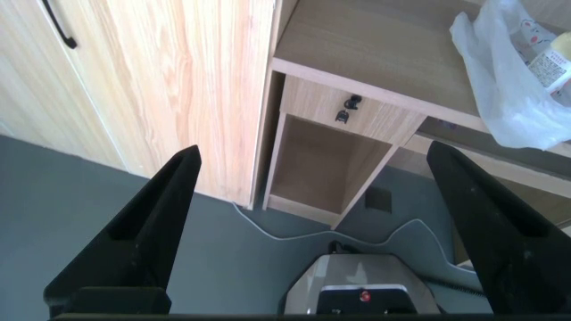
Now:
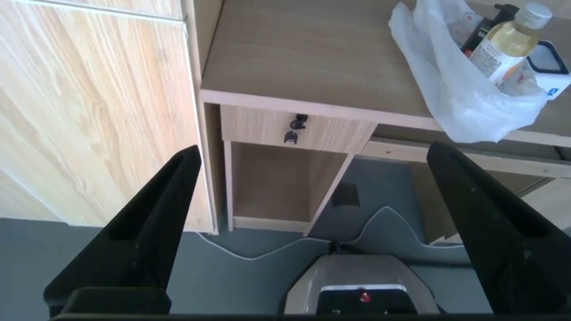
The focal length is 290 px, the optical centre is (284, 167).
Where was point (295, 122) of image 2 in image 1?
[349, 102]
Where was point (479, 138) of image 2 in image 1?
[526, 144]
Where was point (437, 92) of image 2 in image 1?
[490, 94]
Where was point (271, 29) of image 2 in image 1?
[341, 20]
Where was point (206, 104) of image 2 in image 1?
[274, 73]
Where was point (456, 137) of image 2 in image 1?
[502, 141]
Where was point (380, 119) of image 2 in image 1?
[430, 111]
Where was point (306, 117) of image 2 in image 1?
[360, 98]
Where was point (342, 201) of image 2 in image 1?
[374, 204]
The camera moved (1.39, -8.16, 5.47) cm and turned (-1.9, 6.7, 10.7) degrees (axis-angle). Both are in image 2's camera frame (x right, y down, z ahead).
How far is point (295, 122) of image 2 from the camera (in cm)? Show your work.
In image 1: (349, 102)
Lens distortion: small
Corrected for the turn = (349, 102) rotated by (1.9, -6.7, -10.7) degrees = (301, 85)
Parallax in y = 85 - 122 = -37 px
Pixels from centre = 85 - 167 = -82 px
Depth = (focal length × move down - pixels from centre × move ahead) / parallax = (290 × (-8.16) - (-82) × 5.47) / (-37) = (-2366.4 - (-448.54)) / (-37) = -1917.86 / (-37) = 51.8 cm
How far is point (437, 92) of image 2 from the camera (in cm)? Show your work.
In image 1: (490, 94)
Lens distortion: small
Corrected for the turn = (490, 94) rotated by (1.9, -6.7, -10.7) degrees = (428, 57)
Parallax in y = 57 - 92 = -35 px
Pixels from centre = 57 - 167 = -110 px
Depth = (focal length × move down - pixels from centre × move ahead) / parallax = (290 × (-8.16) - (-110) × 5.47) / (-35) = (-2366.4 - (-601.7)) / (-35) = -1764.7 / (-35) = 50.4 cm
